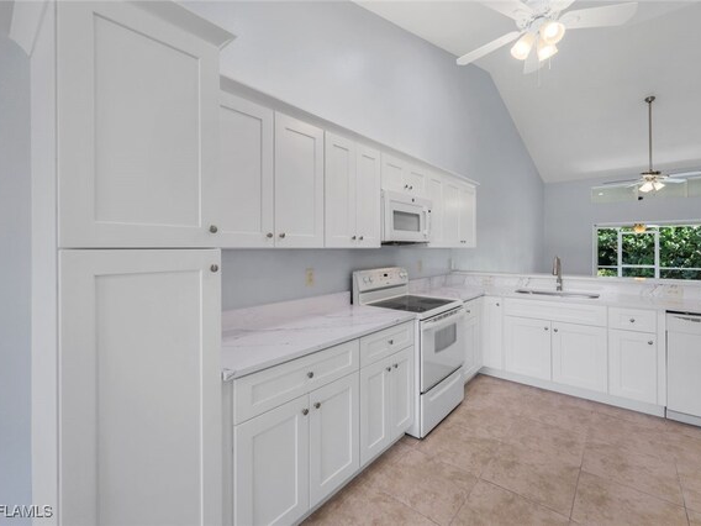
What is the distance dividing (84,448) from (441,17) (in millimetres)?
4054

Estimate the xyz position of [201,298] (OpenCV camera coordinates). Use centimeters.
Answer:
(-50, 12, 117)

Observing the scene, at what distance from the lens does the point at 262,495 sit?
56.1 inches

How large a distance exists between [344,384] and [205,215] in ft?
3.63

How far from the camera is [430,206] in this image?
293cm

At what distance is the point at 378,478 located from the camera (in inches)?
78.9

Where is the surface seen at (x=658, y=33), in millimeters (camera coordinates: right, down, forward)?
(3488, -2590, 3729)

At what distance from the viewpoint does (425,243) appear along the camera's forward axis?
2.97 m

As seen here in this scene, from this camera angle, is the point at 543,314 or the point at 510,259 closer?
the point at 543,314

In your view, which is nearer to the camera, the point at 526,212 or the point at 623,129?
the point at 623,129

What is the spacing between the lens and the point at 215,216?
3.93ft

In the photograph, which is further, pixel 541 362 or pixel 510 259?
pixel 510 259

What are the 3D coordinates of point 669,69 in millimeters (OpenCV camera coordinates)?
(3980, -2408, 4103)

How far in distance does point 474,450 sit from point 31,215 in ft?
8.66

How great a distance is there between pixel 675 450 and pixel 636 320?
36.4 inches

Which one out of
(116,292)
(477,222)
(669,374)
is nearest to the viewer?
(116,292)

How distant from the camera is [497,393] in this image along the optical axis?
123 inches

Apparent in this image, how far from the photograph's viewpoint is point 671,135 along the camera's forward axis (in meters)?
5.15

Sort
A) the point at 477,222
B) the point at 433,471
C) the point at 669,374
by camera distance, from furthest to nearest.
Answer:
the point at 477,222 > the point at 669,374 > the point at 433,471

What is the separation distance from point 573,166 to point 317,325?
6854 millimetres

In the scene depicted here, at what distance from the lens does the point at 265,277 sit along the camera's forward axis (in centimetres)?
211

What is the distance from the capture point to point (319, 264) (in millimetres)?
2451

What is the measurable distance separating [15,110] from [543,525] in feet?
9.28
